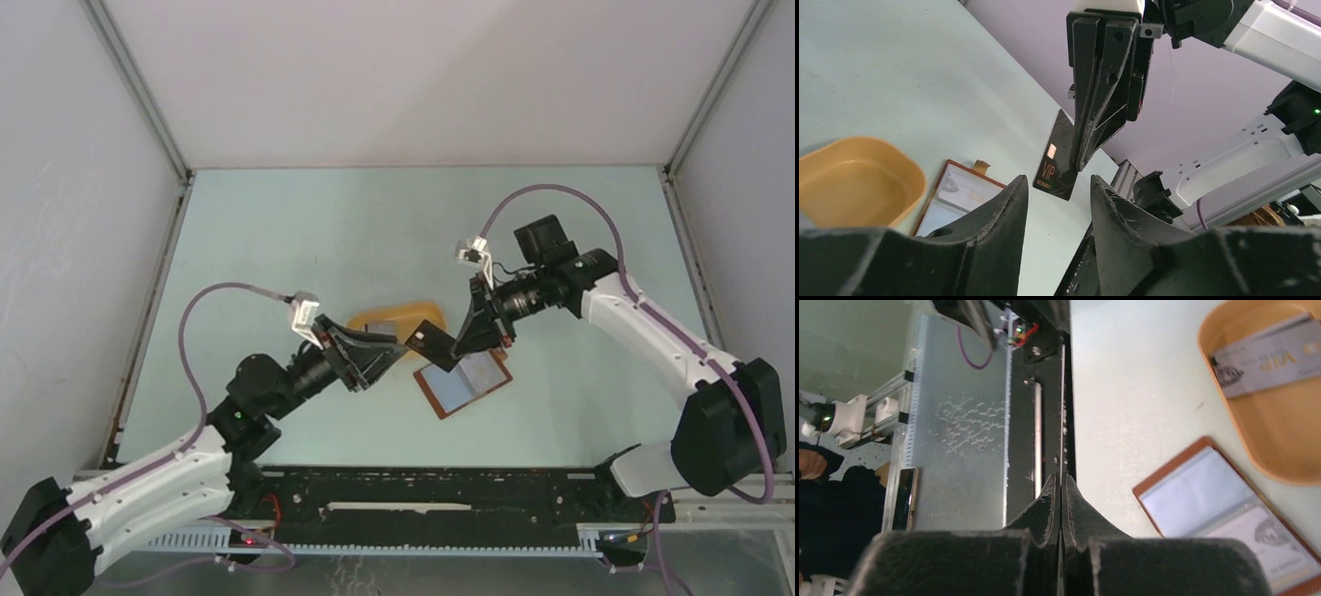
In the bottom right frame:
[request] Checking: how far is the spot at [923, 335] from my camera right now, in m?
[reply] ~0.774 m
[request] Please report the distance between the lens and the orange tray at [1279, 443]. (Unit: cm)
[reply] ~24.7 cm
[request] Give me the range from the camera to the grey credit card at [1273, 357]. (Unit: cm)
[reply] ~25.9 cm
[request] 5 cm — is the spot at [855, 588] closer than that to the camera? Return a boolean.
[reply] true
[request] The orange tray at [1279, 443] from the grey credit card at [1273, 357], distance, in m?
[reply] ~0.084 m
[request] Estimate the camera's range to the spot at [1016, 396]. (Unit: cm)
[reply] ~48.0 cm
